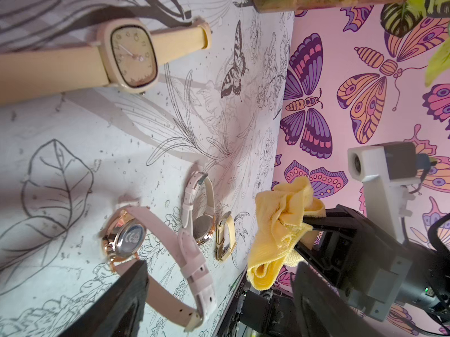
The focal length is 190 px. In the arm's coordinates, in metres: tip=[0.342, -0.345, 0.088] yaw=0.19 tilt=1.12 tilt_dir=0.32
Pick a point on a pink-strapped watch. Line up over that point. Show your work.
Pink-strapped watch: at (127, 238)
Going straight down, the gripper lands at: (202, 263)
Error right in the picture ≈ -0.001 m
Error up in the picture ≈ -0.004 m
Picture right, in the arm's axes = (cos(yaw), sin(yaw)) = (cos(0.19), sin(0.19)) = (0.982, 0.189)
Picture up, in the arm's axes = (-sin(yaw), cos(yaw)) = (-0.189, 0.982)
Move = error right * picture right + error up * picture up = -0.001 * (0.982, 0.189) + (-0.004) * (-0.189, 0.982) = (0.000, -0.004) m
Goal = tip + move = (0.342, -0.345) + (0.000, -0.004) = (0.342, -0.349) m
Distance to move = sqrt(0.000^2 + (-0.004)^2) = 0.004 m
Lined up before moving (within 0.02 m)? 0.004 < 0.02, so yes
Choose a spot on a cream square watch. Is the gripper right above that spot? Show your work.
Cream square watch: at (133, 54)
Going straight down, the gripper lands at: (202, 263)
Error right in the picture ≈ 0.020 m, after correcting for the viewing angle (in raw pixels, the point is left of the landing spot)
Error up in the picture ≈ 0.098 m
Picture right, in the arm's axes = (cos(yaw), sin(yaw)) = (cos(0.19), sin(0.19)) = (0.982, 0.189)
Picture up, in the arm's axes = (-sin(yaw), cos(yaw)) = (-0.189, 0.982)
Move = error right * picture right + error up * picture up = 0.020 * (0.982, 0.189) + 0.098 * (-0.189, 0.982) = (0.001, 0.100) m
Goal = tip + move = (0.342, -0.345) + (0.001, 0.100) = (0.343, -0.245) m
Distance to move = sqrt(0.001^2 + 0.100^2) = 0.100 m
Lined up (within 0.02 m)? 0.100 >= 0.02, so no
